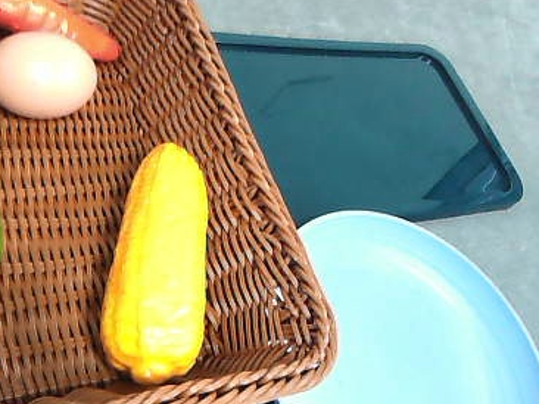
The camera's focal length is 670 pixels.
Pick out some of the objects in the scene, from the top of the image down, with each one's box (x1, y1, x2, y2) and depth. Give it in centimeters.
1. dark green tray: [216, 34, 523, 224]; 52.4 cm
2. yellow corn: [102, 143, 208, 383]; 29.8 cm

